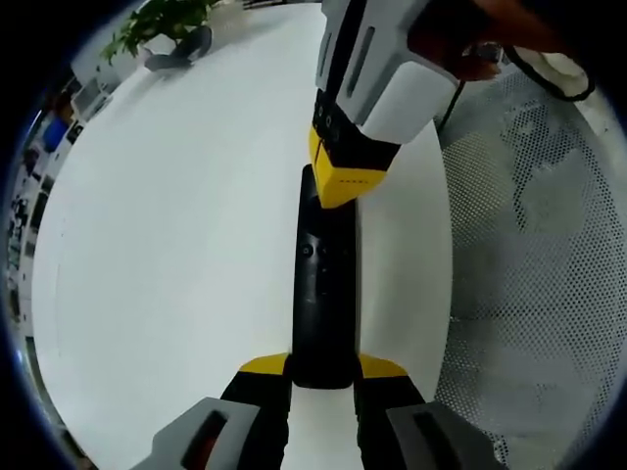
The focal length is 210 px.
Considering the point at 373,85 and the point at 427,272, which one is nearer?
the point at 373,85

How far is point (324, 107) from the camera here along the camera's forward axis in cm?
7.8

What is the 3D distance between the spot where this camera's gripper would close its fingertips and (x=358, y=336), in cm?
2.6

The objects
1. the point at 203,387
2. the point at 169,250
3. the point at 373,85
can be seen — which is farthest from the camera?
the point at 169,250

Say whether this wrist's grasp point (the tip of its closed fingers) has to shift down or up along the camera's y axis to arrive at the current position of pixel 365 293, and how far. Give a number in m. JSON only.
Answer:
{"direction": "up", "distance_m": 0.023}

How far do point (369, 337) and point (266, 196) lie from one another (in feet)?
0.413

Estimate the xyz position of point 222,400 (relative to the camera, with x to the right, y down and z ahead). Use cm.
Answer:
(-3.7, 5.4, 5.4)

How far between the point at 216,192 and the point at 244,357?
5.18 inches

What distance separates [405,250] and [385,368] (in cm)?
8.4

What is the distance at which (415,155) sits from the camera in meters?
0.162

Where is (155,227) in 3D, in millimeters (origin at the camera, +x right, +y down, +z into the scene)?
(-156, -22, 143)

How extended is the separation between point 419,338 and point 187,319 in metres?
0.172

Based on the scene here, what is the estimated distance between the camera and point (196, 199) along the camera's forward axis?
15.0cm

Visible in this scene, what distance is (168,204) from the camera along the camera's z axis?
0.149m

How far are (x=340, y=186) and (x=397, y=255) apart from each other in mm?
73

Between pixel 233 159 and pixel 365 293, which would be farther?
pixel 233 159

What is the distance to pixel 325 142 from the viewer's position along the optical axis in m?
0.080

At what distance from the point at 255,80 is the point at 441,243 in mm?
292

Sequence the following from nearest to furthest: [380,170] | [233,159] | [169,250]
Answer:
[380,170] → [169,250] → [233,159]

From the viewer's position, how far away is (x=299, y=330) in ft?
0.389

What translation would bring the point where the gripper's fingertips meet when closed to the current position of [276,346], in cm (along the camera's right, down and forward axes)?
(-2.9, 1.3, 0.2)

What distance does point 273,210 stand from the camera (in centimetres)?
14.8

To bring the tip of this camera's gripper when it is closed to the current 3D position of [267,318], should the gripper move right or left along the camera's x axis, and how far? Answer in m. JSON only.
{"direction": "left", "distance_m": 0.035}

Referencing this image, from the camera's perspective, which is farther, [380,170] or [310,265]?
[310,265]

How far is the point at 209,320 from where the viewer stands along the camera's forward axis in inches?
5.04

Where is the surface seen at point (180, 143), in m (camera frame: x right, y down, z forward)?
(-0.160, -0.121, 0.166)

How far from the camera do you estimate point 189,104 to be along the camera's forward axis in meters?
0.186
